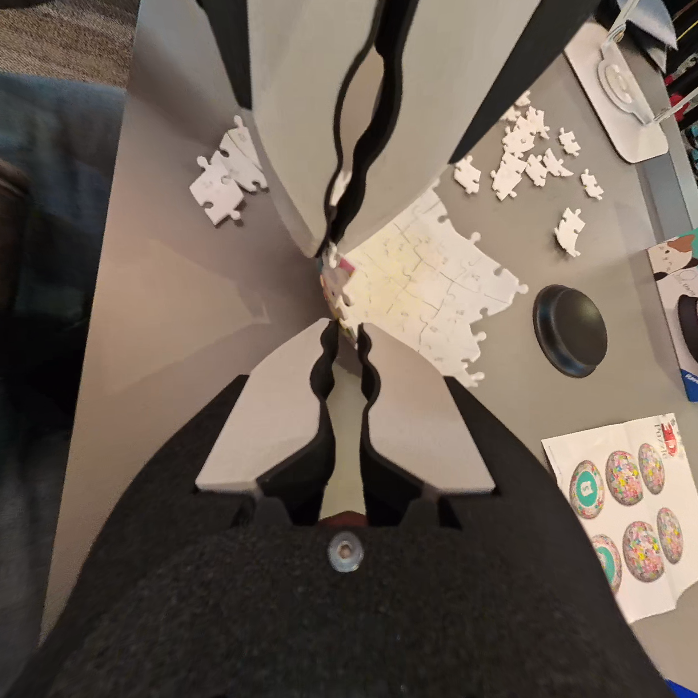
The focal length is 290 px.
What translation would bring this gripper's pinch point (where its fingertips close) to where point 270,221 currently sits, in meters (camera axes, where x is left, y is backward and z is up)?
(0.051, -0.048, 0.073)

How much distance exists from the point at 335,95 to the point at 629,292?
418 mm

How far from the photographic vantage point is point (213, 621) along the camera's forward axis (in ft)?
0.136

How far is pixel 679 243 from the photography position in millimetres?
343

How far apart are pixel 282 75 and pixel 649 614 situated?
0.418m

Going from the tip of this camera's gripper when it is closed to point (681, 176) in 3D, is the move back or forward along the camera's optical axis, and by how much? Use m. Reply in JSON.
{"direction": "forward", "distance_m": 0.319}

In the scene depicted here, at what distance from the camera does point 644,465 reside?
0.278m

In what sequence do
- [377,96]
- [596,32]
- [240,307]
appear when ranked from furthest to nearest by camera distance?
[596,32], [240,307], [377,96]

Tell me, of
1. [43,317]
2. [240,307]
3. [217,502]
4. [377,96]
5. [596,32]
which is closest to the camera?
[217,502]

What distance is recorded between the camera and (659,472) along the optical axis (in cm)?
28.5

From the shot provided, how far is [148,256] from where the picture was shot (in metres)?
0.160

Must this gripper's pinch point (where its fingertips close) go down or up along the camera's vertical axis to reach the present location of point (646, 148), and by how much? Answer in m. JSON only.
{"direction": "up", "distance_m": 0.283}

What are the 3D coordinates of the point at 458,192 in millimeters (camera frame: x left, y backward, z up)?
(-99, -265, 142)

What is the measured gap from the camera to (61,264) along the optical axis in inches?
9.41

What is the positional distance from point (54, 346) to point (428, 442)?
0.326 m

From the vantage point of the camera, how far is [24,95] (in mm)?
226

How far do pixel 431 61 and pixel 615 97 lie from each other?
0.571 meters

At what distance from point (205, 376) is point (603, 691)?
167 millimetres

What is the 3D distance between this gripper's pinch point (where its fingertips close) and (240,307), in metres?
0.072

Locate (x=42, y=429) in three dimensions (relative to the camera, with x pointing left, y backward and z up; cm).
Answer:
(23.9, -22.8, -6.3)

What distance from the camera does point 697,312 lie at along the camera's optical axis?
32.8 cm

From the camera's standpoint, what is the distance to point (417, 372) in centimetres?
9.5

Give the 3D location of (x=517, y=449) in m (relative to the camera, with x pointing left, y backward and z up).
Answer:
(-0.041, -0.071, -0.025)

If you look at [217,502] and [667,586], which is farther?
[667,586]

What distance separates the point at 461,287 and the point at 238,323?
0.142m
